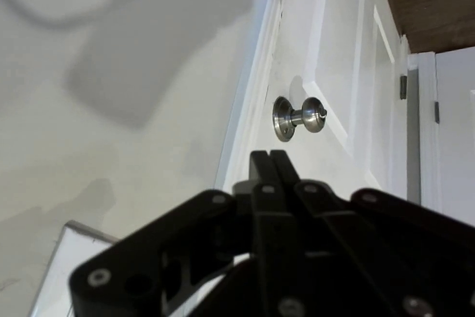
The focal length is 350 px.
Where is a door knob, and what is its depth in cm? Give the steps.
Location: (313, 114)
Edges: (272, 119), (325, 119)
Size in pixels = 325 − 272 = 53 px
True size ≈ 7.8 cm
Distance = focal length × true size ÷ size in pixels = 350 × 7.8 ÷ 53 = 51.5 cm
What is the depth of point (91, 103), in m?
0.27
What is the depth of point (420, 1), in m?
1.42
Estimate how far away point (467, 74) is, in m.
1.50
